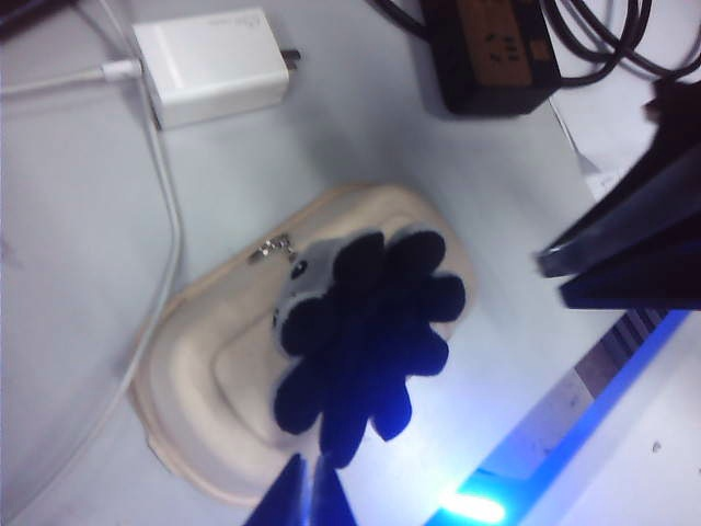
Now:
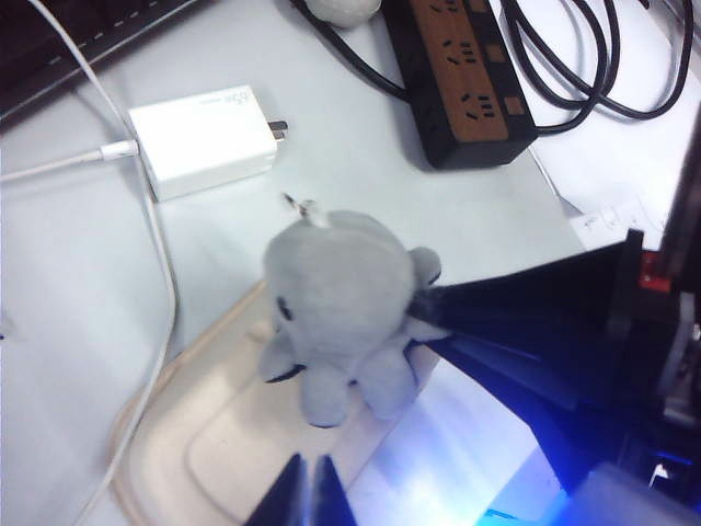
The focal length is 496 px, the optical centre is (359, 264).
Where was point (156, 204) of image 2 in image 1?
[160, 132]
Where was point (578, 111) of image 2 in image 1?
[603, 64]
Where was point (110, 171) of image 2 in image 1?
[111, 94]
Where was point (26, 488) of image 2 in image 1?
[21, 413]
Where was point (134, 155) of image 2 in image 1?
[137, 77]
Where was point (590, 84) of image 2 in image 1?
[618, 37]
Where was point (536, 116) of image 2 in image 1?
[561, 65]
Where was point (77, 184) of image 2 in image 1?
[77, 105]
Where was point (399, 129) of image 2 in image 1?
[417, 70]
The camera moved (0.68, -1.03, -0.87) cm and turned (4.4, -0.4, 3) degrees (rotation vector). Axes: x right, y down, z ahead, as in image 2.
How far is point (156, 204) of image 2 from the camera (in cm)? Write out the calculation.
Match in image 1: (160, 132)
Lens distortion: small
With the camera's turn undone = (160, 132) rotated by (-4.4, 0.4, -3) degrees = (162, 183)
Shift in y = 183 - 204 = -21 px
Pixels from centre = 183 - 264 = -81 px
Depth = (focal length * move down - pixels from centre * move ahead) / shift = (496 * (-1.03) - (-81) * (-0.87)) / (-21) = (-510.88 - 70.47) / (-21) = -581.35 / (-21) = 27.7 cm
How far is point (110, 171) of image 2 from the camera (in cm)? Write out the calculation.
Match in image 1: (111, 94)
Lens distortion: small
With the camera's turn undone = (111, 94) rotated by (-4.4, 0.4, -3) degrees = (113, 149)
Shift in y = 149 - 171 = -22 px
Pixels from centre = 149 - 264 = -115 px
Depth = (focal length * move down - pixels from centre * move ahead) / shift = (496 * (-1.03) - (-115) * (-0.87)) / (-22) = (-510.88 - 100.05) / (-22) = -610.93 / (-22) = 27.8 cm
